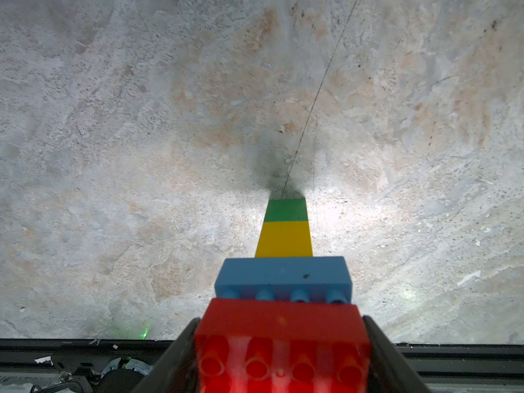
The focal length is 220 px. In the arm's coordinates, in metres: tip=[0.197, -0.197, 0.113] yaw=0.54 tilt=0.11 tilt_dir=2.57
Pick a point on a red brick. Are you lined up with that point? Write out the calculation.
Red brick: at (279, 360)
Spot straight below the gripper: (281, 325)
Error right in the picture ≈ -0.001 m
Error up in the picture ≈ 0.005 m (measured parallel to the ground, though from here the point appears below the landing spot)
Picture right, in the arm's axes = (cos(yaw), sin(yaw)) = (cos(0.54), sin(0.54)) = (0.858, 0.514)
Picture up, in the arm's axes = (-sin(yaw), cos(yaw)) = (-0.514, 0.858)
Move = error right · picture right + error up · picture up = -0.001 · (0.858, 0.514) + 0.005 · (-0.514, 0.858) = (-0.003, 0.004) m
New position = tip + move = (0.197, -0.197) + (-0.003, 0.004) = (0.194, -0.193) m
Distance to move = √((-0.003)² + 0.004²) = 0.005 m
Lined up (within 0.02 m)? 0.005 < 0.02, so yes
